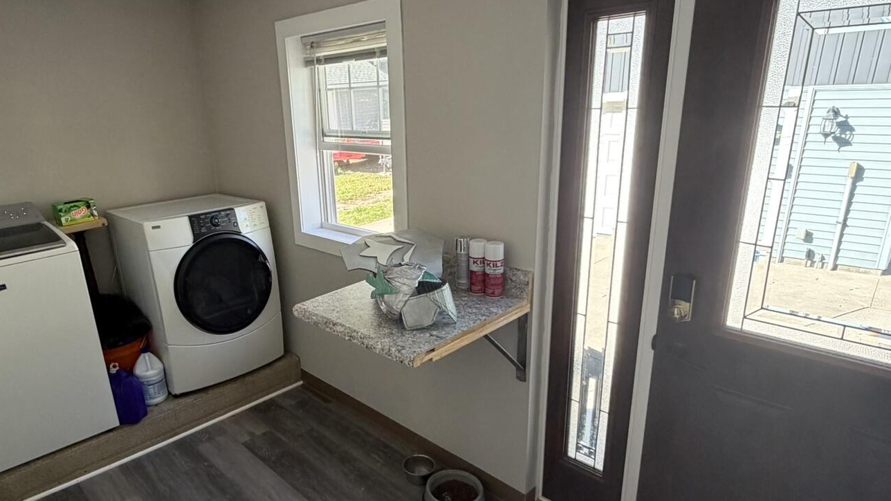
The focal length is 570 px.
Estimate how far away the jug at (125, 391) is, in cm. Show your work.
Edges: (116, 365), (129, 425)
Physical span ≈ 32.0 cm
Apparent span = sqrt((129 - 116)^2 + (425 - 365)^2) = 61 px
Distance = focal length * physical span / apparent span = 570 * 32.0 / 61 = 299.0 cm
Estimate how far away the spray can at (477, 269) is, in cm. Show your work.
Edges: (477, 238), (475, 294)
Physical span ≈ 21.6 cm
Apparent span = sqrt((477 - 475)^2 + (294 - 238)^2) = 56 px
Distance = focal length * physical span / apparent span = 570 * 21.6 / 56 = 219.9 cm
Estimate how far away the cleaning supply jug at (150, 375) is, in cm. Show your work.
Edges: (142, 352), (162, 402)
Physical span ≈ 29.6 cm
Apparent span = sqrt((162 - 142)^2 + (402 - 352)^2) = 54 px
Distance = focal length * physical span / apparent span = 570 * 29.6 / 54 = 312.4 cm
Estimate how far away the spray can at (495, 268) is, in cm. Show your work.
Edges: (494, 240), (494, 297)
Physical span ≈ 21.7 cm
Apparent span = 297 - 240 = 57 px
Distance = focal length * physical span / apparent span = 570 * 21.7 / 57 = 217.0 cm
